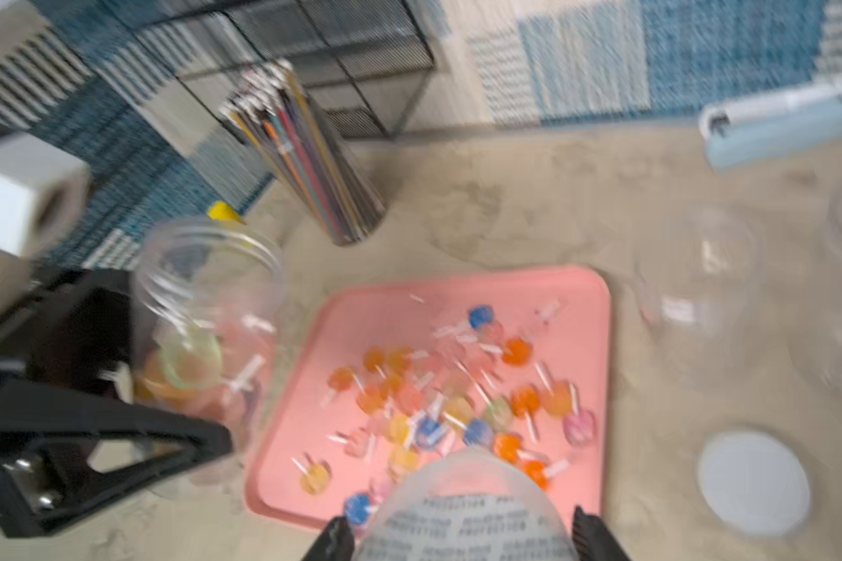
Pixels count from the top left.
Question: What's the range from the camera to the pink tray in centimetres? Format: JSON
Answer: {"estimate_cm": 46.2}

Question: Width of the white lid please. (in centimetres) Format: JSON
Answer: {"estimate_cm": 5.4}

